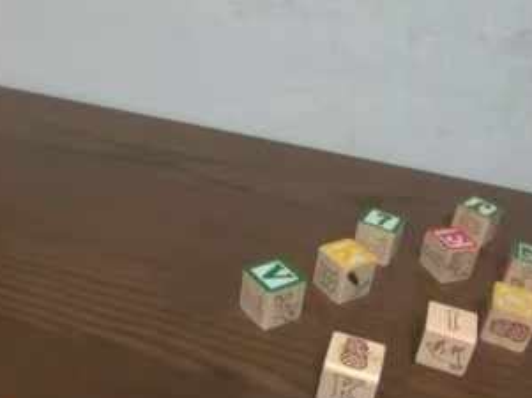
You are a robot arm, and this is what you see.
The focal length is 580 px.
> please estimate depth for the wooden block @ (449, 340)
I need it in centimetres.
Somewhere near 33.8 cm.
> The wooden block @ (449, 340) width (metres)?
It measures about 0.029 m.
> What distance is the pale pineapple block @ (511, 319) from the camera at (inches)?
Estimated at 14.4 in.
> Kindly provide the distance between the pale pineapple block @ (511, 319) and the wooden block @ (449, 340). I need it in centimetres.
~5.7 cm
